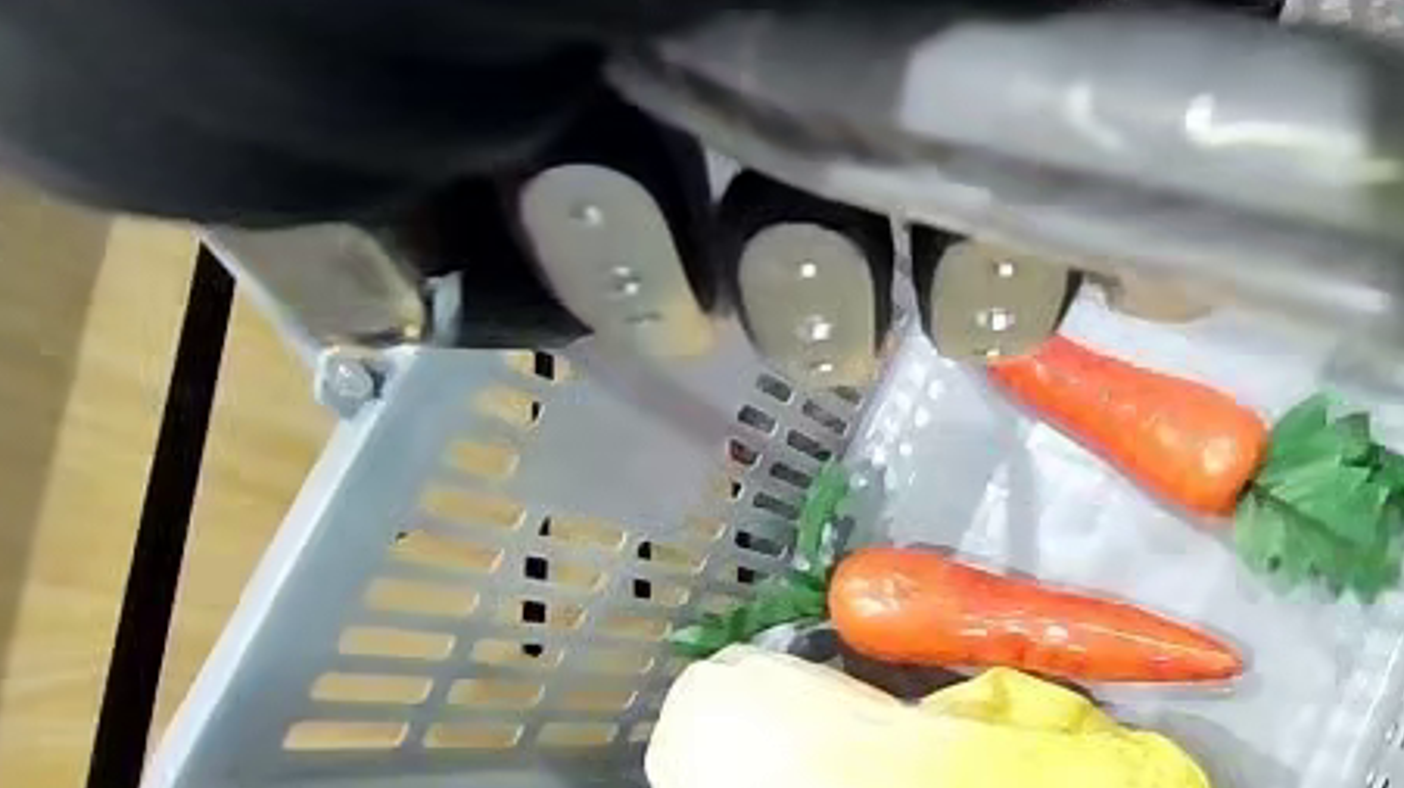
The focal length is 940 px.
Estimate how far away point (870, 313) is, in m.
0.093
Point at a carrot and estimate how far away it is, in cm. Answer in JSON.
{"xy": [910, 605], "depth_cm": 32.7}
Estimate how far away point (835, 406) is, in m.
0.354
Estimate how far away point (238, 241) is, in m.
0.079
